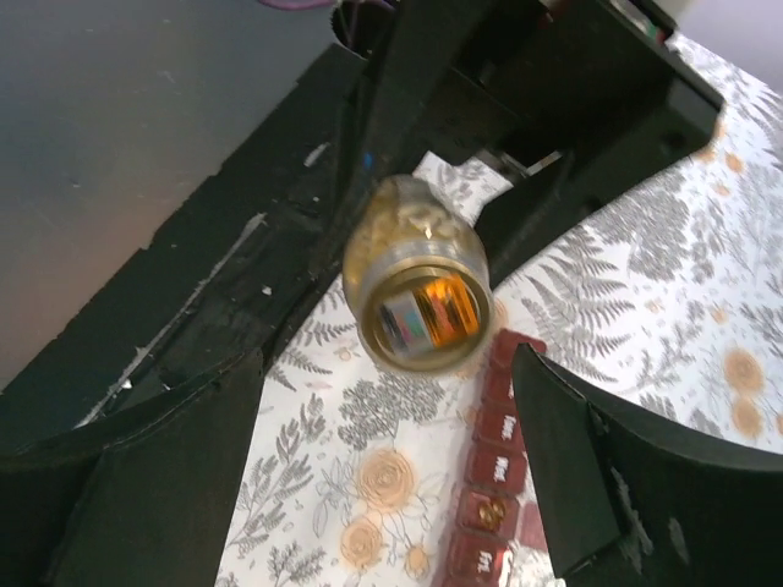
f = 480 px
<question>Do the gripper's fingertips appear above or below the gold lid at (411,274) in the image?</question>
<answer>Below.</answer>
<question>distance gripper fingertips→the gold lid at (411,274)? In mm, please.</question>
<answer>32 mm.</answer>
